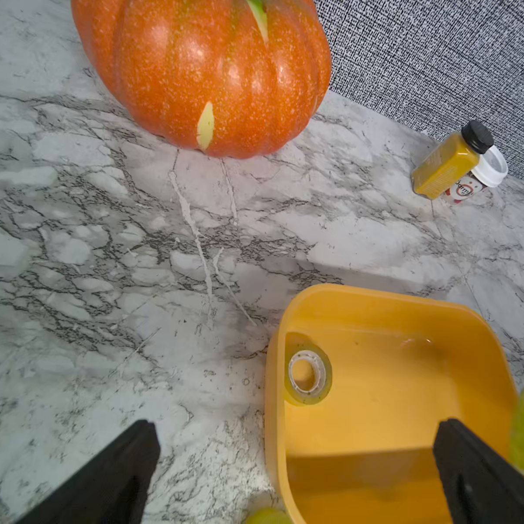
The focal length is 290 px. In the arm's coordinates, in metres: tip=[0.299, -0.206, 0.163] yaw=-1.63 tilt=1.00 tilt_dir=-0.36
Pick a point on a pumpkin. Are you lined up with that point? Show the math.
Pumpkin: pixel (216, 71)
Where the gripper would land if lowered vertically: (206, 427)
Error right in the image ≈ -0.038 m, after correcting for the viewing angle (in raw pixels, the point is right of the landing spot)
Error up in the image ≈ 0.221 m
Image right, in the arm's axes = (cos(yaw), sin(yaw)) = (cos(-1.63), sin(-1.63)) = (-0.059, -0.998)
Image up, in the arm's axes = (-sin(yaw), cos(yaw)) = (0.998, -0.059)
Move = error right × image right + error up × image up = -0.038 × (-0.059, -0.998) + 0.221 × (0.998, -0.059) = (0.223, 0.025) m
New position = tip + move = (0.299, -0.206) + (0.223, 0.025) = (0.522, -0.181) m
Length of the move = √(0.223² + 0.025²) = 0.224 m
Lined up (within 0.02 m)? 0.224 ≥ 0.02, so no
